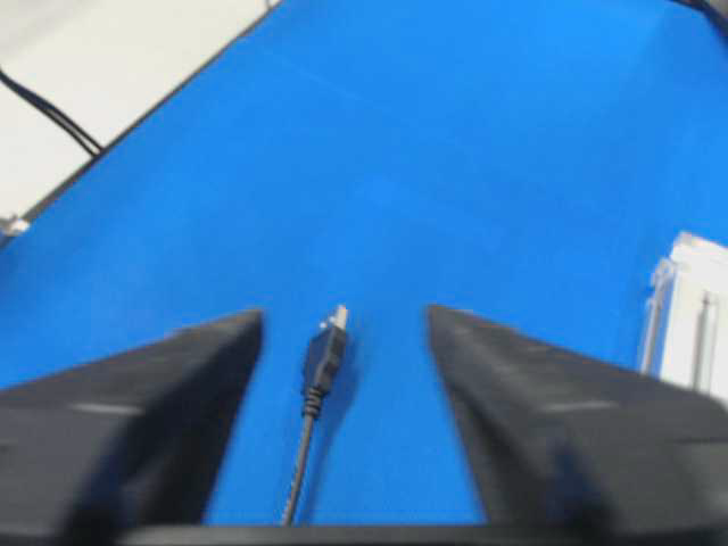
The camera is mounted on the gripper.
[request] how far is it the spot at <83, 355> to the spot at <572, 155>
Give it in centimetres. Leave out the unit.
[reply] 27.3
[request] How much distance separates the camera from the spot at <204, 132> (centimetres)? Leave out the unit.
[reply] 36.6
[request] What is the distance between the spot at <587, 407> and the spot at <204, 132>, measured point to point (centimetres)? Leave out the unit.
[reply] 30.5
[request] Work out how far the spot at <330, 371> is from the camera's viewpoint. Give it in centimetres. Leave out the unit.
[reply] 26.8
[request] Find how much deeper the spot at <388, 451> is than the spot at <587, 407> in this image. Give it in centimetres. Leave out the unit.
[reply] 17.2
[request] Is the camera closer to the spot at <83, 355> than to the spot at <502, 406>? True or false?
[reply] false
